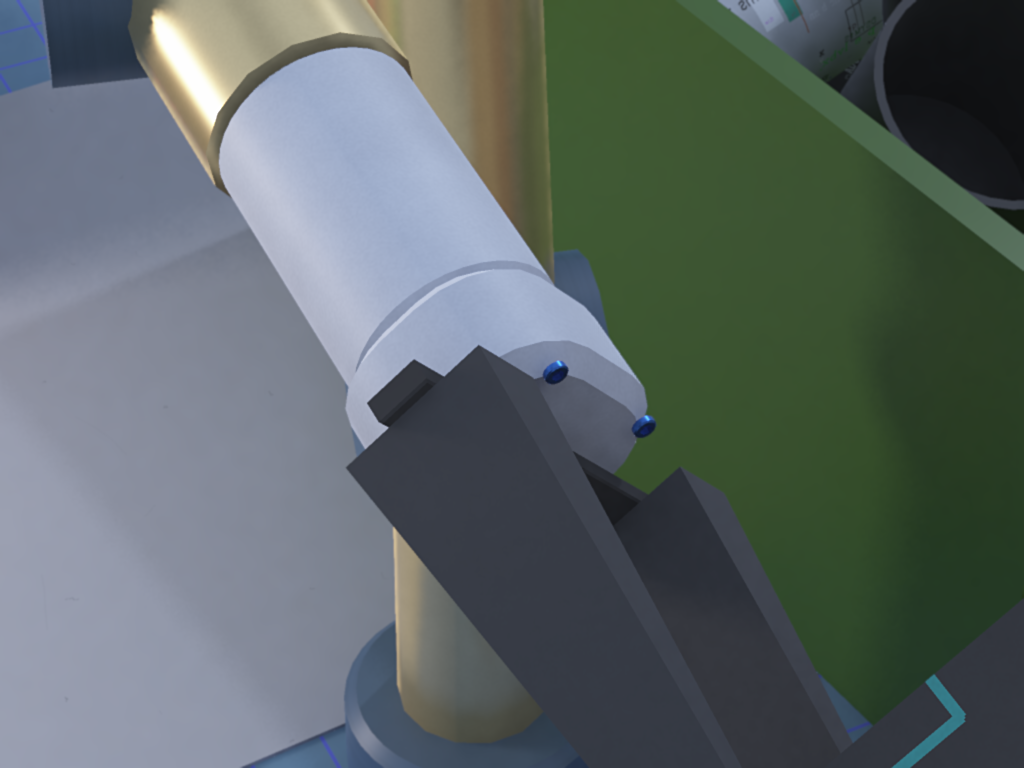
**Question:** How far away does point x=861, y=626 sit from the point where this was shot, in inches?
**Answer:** 37.1 inches

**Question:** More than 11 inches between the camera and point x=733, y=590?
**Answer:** yes

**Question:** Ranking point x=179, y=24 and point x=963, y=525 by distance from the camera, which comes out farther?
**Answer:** point x=963, y=525

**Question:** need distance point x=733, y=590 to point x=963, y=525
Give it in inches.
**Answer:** 12.7 inches

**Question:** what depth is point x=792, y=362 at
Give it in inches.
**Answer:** 36.0 inches

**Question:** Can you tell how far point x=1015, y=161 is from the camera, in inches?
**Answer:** 40.7 inches

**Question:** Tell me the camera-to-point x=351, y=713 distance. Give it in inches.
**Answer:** 36.2 inches

